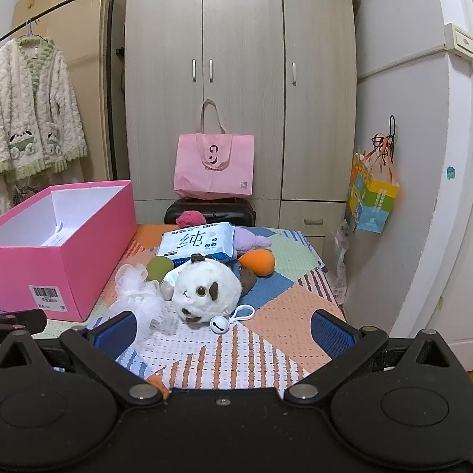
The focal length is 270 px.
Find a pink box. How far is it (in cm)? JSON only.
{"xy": [52, 253], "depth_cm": 25.5}
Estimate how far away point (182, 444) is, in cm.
4.1
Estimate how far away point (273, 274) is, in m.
0.415
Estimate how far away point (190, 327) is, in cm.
31.3
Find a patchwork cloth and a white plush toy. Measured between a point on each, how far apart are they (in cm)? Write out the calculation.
Patchwork cloth: at (268, 350), depth ≈ 27.8 cm
White plush toy: at (207, 289), depth ≈ 29.0 cm
Gap across the image ≈ 9.3 cm
Depth gap = 29.0 − 27.8 = 1.2 cm
Straight-line distance = √(gap across the image² + depth gap²) = √(9.3² + 1.2²) = 9.4 cm
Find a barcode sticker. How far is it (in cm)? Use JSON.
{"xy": [48, 298], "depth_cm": 28.4}
